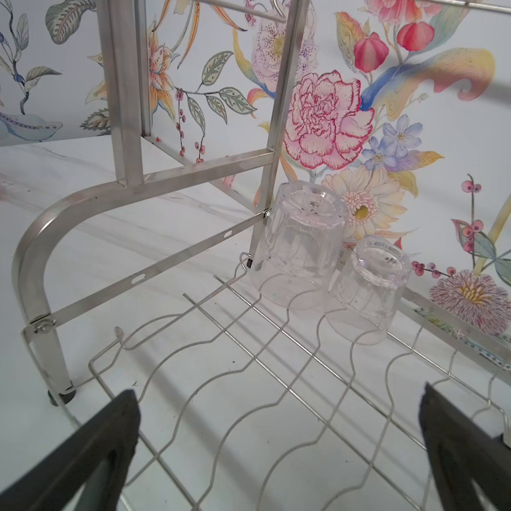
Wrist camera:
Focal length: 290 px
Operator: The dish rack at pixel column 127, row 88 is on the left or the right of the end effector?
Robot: left
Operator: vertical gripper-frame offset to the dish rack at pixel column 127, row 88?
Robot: 8.7 centimeters up
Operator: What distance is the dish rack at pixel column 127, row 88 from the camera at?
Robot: 15.3 centimeters
